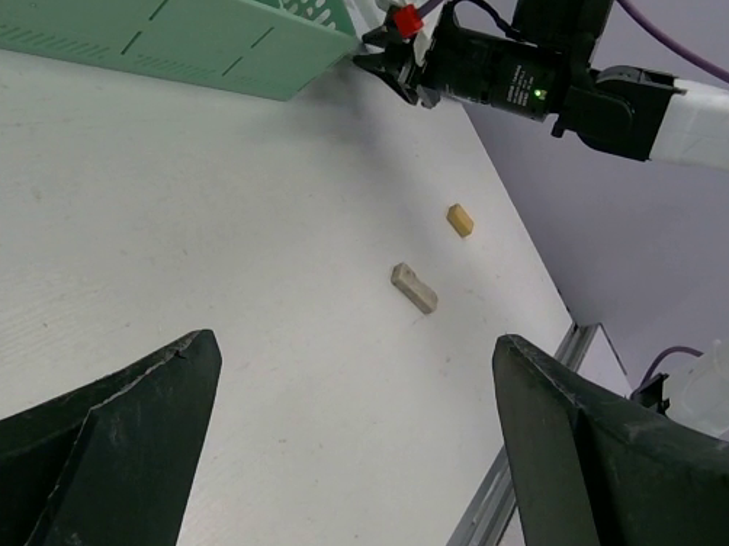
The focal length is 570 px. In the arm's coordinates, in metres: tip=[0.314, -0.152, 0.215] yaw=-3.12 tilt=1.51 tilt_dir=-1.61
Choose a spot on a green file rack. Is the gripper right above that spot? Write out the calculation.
Green file rack: pixel (140, 2)
Spot straight below the gripper: (55, 479)
Gap right in the image: about -0.059 m (measured parallel to the ground, though from here the point appears right of the landing spot)
Gap up in the image: about 0.238 m
Image right, in the arm's axes = (cos(yaw), sin(yaw)) = (cos(-3.12), sin(-3.12)) = (-1.000, -0.022)
Image up, in the arm's axes = (-sin(yaw), cos(yaw)) = (0.022, -1.000)
Move = gap right * image right + gap up * image up = -0.059 * (-1.000, -0.022) + 0.238 * (0.022, -1.000) = (0.064, -0.237) m
New position = tip + move = (0.314, -0.152) + (0.064, -0.237) = (0.378, -0.389) m
Length of the move = sqrt(0.064^2 + (-0.237)^2) = 0.245 m
Lined up (within 0.02 m)? 0.245 >= 0.02, so no
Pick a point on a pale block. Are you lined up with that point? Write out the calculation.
Pale block: pixel (414, 286)
Spot straight below the gripper: (55, 479)
Gap right in the image: about 0.248 m
Gap up in the image: about 0.221 m
Image right, in the arm's axes = (cos(yaw), sin(yaw)) = (cos(-3.12), sin(-3.12)) = (-1.000, -0.022)
Image up, in the arm's axes = (-sin(yaw), cos(yaw)) = (0.022, -1.000)
Move = gap right * image right + gap up * image up = 0.248 * (-1.000, -0.022) + 0.221 * (0.022, -1.000) = (-0.243, -0.226) m
New position = tip + move = (0.314, -0.152) + (-0.243, -0.226) = (0.071, -0.378) m
Length of the move = sqrt((-0.243)^2 + (-0.226)^2) = 0.332 m
Lined up (within 0.02 m)? 0.332 >= 0.02, so no
